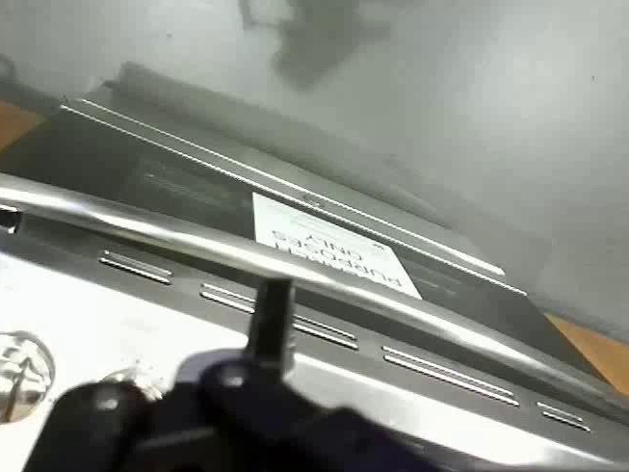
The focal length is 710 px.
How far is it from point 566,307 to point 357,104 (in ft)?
2.15

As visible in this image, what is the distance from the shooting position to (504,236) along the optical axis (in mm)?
1472

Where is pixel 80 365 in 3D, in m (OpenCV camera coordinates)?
(-0.141, 0.079, 0.438)

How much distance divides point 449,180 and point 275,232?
0.68 meters

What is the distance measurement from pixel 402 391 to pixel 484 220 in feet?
3.36

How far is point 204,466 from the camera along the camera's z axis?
11.6 centimetres

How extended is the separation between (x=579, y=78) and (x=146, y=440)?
4.629 ft

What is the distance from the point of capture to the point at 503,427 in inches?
19.72

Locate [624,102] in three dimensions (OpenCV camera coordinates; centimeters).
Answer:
(62.4, -26.9, 138.4)

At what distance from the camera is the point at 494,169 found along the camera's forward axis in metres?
1.42

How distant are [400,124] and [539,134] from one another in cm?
28.8

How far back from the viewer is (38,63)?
1255 millimetres

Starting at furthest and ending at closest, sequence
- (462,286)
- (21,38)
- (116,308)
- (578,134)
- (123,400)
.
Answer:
(578,134) → (21,38) → (462,286) → (116,308) → (123,400)

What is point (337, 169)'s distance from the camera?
4.545 feet

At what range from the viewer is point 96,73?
127.2cm

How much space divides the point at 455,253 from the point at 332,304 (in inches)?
19.79

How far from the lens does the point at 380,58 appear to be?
52.02 inches

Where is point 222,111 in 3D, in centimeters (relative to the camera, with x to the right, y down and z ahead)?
(-16.9, -23.1, 132.1)

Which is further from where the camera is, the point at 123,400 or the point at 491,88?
the point at 491,88

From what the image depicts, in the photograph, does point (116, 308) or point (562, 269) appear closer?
point (116, 308)

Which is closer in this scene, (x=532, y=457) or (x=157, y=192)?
(x=532, y=457)

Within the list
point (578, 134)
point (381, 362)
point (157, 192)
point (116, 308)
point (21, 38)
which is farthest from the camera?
point (578, 134)

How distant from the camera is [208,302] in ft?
1.60
